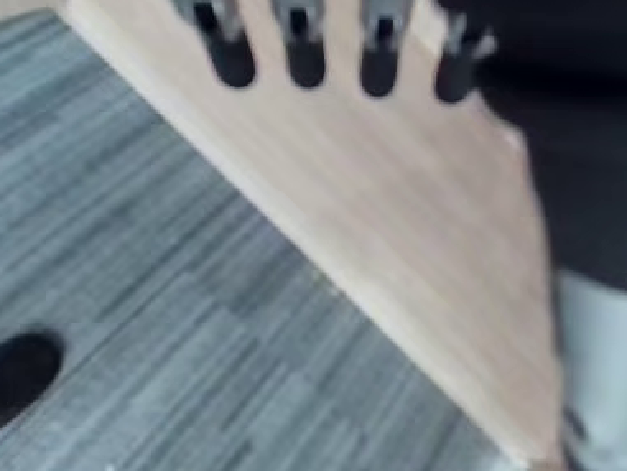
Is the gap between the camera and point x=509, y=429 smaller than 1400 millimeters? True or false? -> True
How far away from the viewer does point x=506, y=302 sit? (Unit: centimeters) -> 67.6
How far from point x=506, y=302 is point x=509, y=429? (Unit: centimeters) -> 16.9
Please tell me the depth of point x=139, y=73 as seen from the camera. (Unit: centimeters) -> 59.2
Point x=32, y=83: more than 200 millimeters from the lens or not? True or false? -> True
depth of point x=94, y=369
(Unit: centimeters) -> 54.9
